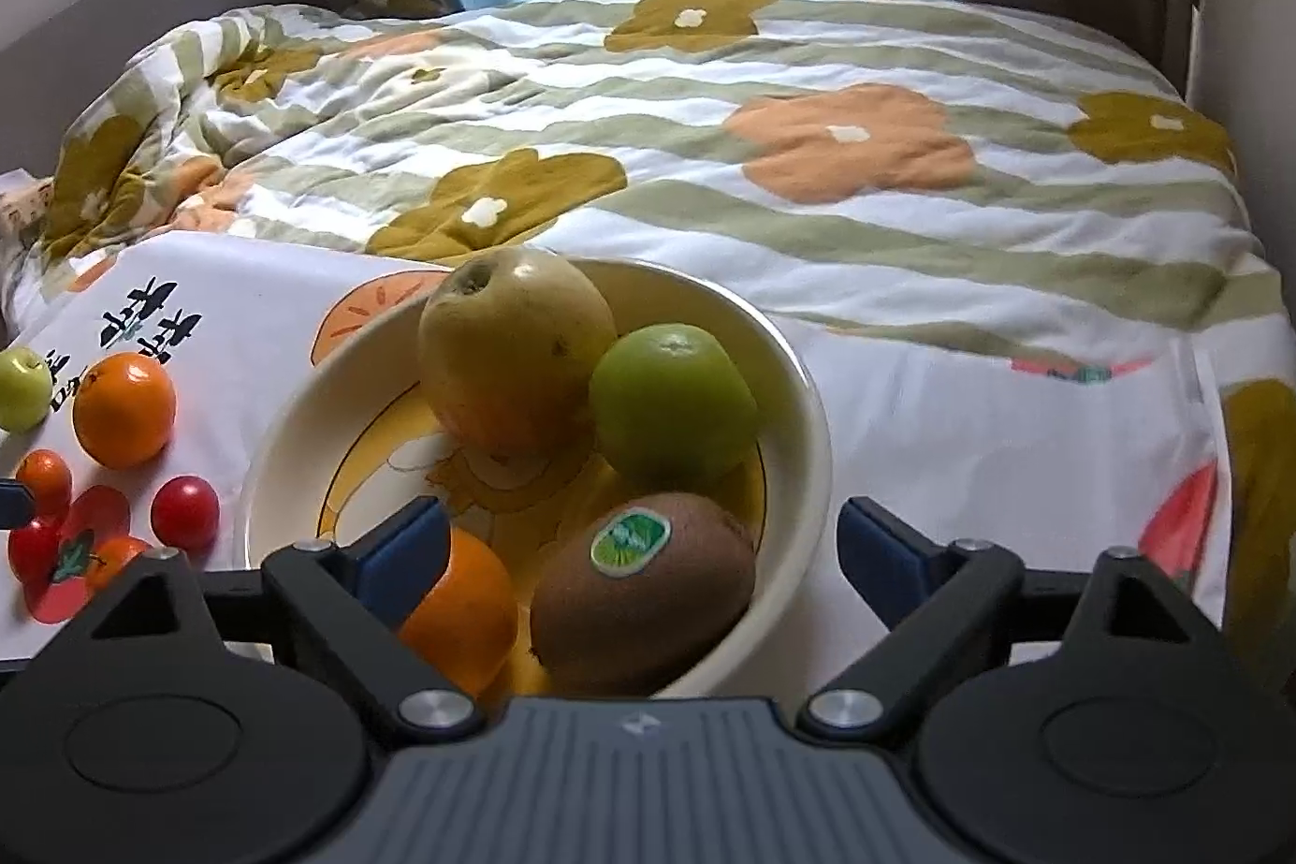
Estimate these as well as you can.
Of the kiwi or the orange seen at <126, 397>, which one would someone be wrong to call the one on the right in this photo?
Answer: the orange
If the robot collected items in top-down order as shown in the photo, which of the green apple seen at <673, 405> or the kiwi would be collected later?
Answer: the kiwi
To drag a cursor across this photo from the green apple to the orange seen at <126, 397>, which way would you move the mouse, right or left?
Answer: left
